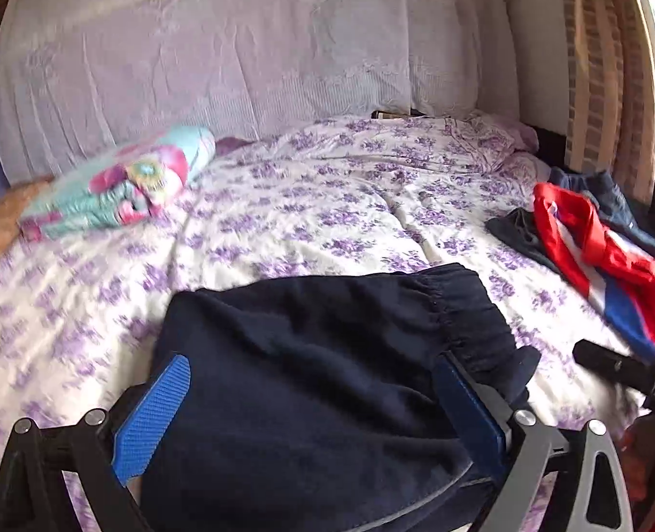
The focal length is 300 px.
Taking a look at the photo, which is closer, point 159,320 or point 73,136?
point 159,320

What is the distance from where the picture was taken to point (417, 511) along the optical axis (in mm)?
119

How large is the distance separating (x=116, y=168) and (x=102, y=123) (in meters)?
0.464

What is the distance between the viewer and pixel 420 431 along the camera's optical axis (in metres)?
0.168

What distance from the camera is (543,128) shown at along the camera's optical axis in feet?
2.396

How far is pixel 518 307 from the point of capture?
0.917 ft

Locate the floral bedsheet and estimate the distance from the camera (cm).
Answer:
(313, 207), 50.6 cm

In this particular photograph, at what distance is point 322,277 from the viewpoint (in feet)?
0.901

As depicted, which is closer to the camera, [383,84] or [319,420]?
[319,420]

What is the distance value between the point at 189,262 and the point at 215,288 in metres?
0.078

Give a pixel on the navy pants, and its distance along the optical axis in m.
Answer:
[313,391], 0.196 m

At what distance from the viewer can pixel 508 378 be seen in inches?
6.72

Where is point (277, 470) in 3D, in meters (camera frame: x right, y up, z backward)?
(-0.027, -0.120, -0.143)

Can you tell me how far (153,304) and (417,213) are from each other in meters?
0.422

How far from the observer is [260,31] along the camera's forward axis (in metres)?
0.625

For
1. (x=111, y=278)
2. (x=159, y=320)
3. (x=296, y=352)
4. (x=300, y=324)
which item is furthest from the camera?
(x=111, y=278)

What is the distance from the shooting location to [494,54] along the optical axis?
0.687 m

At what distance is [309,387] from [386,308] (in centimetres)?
9.0

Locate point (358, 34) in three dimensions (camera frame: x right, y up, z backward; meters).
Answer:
(0.097, 0.638, -0.634)
